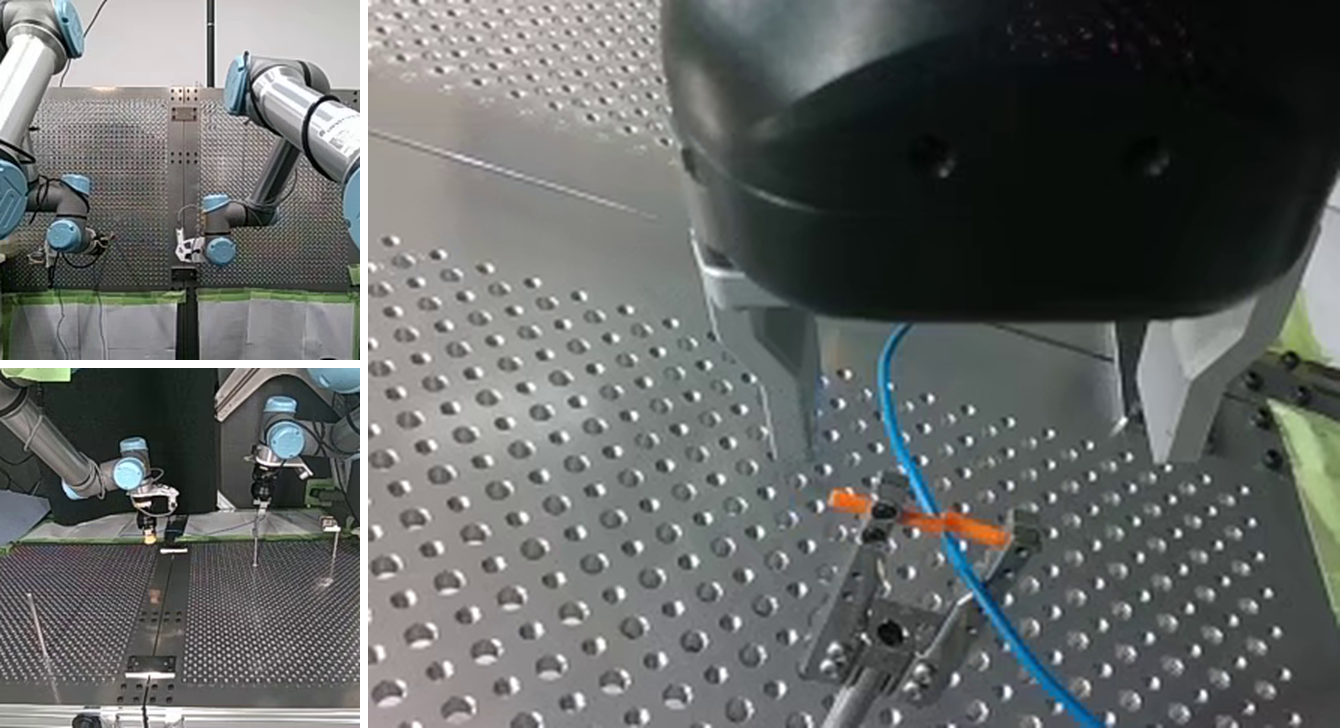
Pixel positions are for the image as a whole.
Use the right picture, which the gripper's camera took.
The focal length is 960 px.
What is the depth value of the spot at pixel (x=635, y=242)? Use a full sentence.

The estimated depth of the spot at pixel (x=635, y=242) from the camera is 46.6 centimeters.

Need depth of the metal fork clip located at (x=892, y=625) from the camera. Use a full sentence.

Along the camera's viewing axis, the metal fork clip located at (x=892, y=625) is 20.3 centimeters out.

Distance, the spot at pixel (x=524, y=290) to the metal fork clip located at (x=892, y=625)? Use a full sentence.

The real-world distance between the spot at pixel (x=524, y=290) and the metal fork clip located at (x=892, y=625) is approximately 28.0 centimeters.

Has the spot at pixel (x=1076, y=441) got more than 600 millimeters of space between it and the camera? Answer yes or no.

No

